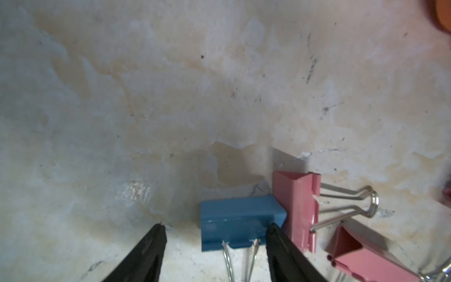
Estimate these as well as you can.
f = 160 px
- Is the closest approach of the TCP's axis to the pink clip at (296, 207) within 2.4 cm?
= No.
